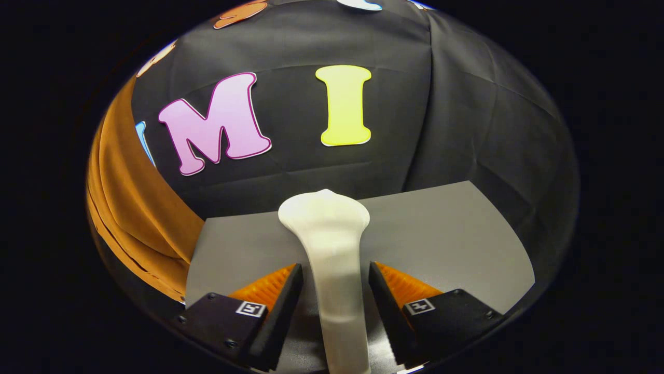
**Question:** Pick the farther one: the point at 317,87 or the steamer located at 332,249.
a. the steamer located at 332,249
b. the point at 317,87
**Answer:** b

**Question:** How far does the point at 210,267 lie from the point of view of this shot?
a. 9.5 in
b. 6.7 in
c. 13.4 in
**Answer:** b

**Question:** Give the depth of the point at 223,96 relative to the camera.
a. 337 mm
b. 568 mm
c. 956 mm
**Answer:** a

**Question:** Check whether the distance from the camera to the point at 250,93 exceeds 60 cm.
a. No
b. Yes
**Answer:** a

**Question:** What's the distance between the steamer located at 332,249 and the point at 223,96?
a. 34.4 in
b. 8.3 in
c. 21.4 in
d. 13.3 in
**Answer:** c

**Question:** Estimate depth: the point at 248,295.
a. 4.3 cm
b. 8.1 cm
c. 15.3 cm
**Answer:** b

